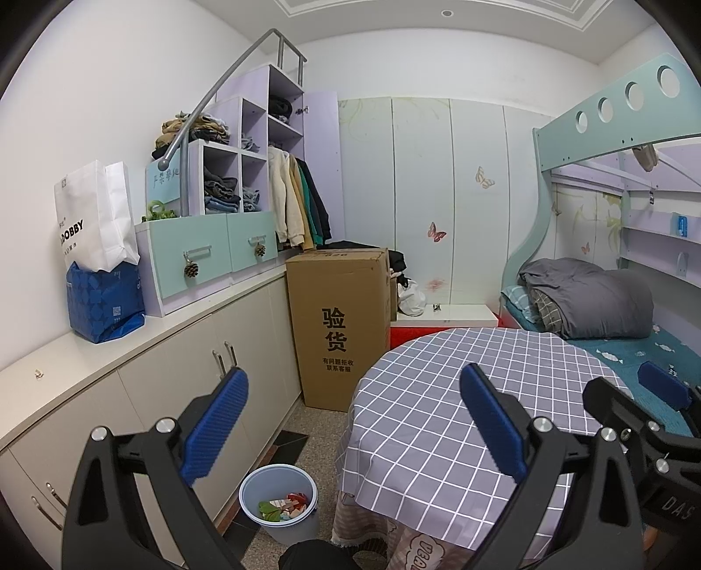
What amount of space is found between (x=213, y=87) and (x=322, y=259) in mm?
944

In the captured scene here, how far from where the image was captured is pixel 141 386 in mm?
487

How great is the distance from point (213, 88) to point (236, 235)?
677 millimetres

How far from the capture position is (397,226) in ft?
5.829

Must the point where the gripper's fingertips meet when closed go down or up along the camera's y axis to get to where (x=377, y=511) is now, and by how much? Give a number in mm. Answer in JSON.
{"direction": "down", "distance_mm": 236}

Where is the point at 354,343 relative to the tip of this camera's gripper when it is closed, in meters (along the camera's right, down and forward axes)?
(0.012, 0.201, 1.135)

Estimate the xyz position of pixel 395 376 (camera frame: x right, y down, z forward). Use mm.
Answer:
(85, 162, 504)

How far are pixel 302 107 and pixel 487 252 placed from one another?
65.52 inches

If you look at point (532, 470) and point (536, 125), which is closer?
point (532, 470)

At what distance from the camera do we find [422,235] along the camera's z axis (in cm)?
175.7

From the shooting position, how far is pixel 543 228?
1.508 m

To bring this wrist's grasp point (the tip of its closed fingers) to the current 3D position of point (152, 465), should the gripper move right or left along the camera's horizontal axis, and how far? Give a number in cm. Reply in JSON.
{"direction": "left", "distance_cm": 5.4}

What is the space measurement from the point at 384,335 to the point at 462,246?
92.4 cm

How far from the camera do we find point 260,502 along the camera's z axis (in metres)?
0.692

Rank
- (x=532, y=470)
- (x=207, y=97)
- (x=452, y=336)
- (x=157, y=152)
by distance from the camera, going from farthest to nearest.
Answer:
(x=157, y=152) → (x=207, y=97) → (x=452, y=336) → (x=532, y=470)

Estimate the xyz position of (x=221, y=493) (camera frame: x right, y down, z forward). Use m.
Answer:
(-0.478, 0.734, 0.698)

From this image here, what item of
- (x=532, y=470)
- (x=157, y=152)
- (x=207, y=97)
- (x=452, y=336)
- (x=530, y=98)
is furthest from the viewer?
(x=530, y=98)

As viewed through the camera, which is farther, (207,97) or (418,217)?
(418,217)

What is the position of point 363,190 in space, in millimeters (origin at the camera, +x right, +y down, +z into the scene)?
(80, -698, 1753)

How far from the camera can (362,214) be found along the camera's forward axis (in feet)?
5.904

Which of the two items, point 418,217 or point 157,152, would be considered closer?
point 157,152

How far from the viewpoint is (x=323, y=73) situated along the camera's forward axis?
1542mm

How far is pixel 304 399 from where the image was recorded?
4.863 ft

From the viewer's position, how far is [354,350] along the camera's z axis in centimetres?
127.7

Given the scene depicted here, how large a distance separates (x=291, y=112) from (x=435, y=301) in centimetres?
169.3

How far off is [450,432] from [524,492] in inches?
13.96

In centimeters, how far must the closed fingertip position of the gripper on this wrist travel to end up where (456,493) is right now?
25.9
